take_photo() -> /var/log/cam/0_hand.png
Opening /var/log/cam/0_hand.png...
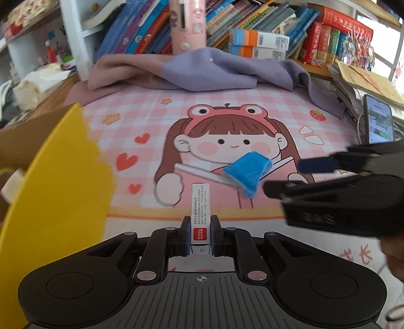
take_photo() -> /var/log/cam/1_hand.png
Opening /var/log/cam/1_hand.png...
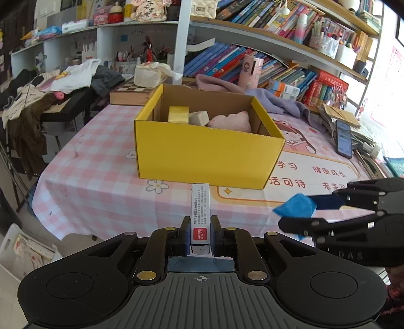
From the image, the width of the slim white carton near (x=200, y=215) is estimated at 14 mm.
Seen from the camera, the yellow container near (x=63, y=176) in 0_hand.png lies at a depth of 121 mm.
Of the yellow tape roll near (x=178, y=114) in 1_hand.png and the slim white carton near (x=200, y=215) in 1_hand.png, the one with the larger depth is the yellow tape roll.
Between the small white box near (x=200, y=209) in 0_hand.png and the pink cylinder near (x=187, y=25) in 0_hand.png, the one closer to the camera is the small white box.
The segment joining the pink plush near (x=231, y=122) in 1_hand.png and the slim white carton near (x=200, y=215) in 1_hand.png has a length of 330 mm.
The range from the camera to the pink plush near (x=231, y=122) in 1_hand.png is 420 mm.
